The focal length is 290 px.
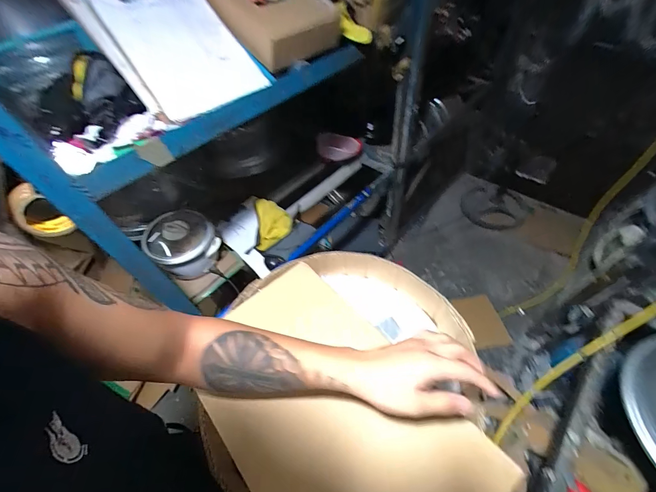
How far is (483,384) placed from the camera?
31.8 cm

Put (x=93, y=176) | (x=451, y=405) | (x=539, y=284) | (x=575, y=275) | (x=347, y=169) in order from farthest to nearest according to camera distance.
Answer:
(x=539, y=284) → (x=575, y=275) → (x=347, y=169) → (x=93, y=176) → (x=451, y=405)

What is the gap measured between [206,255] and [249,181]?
659 millimetres

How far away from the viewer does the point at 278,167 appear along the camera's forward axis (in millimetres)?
1487

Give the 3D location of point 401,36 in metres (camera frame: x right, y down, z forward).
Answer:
(0.217, -0.617, 0.858)

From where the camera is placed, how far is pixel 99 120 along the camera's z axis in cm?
53.4

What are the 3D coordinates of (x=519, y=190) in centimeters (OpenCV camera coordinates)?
(143.3, -41.2, 217.6)

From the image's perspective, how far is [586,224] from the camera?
1439 mm

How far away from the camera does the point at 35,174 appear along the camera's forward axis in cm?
40.7

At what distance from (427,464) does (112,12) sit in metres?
1.000

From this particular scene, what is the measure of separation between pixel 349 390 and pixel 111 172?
20.12 inches

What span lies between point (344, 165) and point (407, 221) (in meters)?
0.795

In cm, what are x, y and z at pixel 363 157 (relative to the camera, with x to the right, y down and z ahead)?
(16.6, -42.1, 138.0)

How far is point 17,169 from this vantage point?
1.303 ft

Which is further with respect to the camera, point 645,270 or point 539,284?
point 539,284

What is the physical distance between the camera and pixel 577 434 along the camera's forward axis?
69.3cm

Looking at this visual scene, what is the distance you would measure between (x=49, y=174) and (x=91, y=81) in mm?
270

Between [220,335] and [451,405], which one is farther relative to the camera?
[220,335]

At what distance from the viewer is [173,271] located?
903mm

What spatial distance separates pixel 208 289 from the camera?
103.8 cm

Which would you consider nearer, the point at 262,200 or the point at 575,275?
the point at 262,200

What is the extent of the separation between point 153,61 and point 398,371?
87.7 centimetres

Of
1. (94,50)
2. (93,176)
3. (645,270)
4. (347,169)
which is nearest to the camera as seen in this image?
(93,176)
